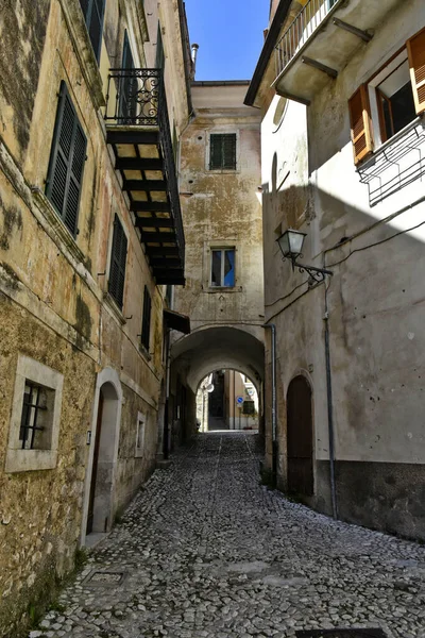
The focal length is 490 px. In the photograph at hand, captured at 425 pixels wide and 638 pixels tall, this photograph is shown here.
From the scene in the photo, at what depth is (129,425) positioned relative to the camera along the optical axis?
8.71 meters

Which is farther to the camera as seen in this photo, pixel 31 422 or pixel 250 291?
pixel 250 291

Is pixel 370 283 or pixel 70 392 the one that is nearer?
pixel 70 392

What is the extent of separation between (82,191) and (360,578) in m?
5.13

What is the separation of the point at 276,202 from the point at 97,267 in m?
7.05

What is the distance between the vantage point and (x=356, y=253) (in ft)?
26.0

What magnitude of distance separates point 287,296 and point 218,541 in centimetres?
576

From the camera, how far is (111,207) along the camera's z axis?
7.18m

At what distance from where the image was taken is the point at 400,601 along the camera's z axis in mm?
4332

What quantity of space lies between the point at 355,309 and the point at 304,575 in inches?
162

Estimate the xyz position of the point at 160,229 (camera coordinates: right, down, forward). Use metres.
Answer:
(-1.03, -1.79, 9.70)

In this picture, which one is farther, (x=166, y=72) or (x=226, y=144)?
(x=226, y=144)

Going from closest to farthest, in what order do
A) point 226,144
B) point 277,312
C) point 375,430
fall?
point 375,430 → point 277,312 → point 226,144

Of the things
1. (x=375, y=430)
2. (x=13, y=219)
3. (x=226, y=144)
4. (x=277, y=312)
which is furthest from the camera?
(x=226, y=144)

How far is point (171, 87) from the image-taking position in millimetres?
13641

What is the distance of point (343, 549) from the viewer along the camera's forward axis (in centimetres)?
605

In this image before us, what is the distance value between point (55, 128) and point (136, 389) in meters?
5.82

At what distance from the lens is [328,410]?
26.8 ft

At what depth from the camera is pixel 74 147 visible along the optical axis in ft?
17.2

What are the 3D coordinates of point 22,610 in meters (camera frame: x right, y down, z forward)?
(-1.47, 2.25, 3.75)

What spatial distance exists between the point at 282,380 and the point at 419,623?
709cm

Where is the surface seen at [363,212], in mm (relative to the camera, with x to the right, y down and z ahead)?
(2465, -1738, 7898)

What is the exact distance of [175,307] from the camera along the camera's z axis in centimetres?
1592
